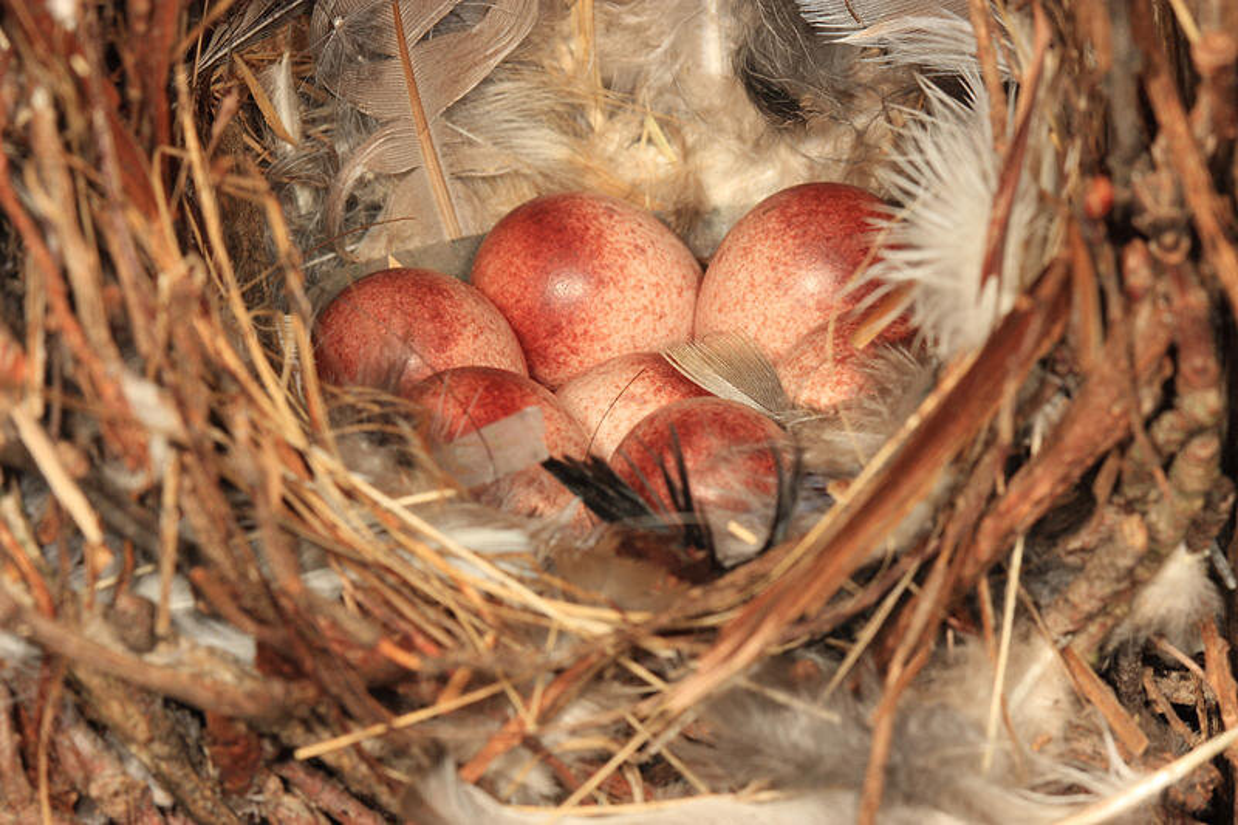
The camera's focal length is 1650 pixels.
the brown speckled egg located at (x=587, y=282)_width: 0.012 meters
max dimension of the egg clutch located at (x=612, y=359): 0.037 meters
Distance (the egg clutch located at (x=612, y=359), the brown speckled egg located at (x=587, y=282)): 0.005 meters
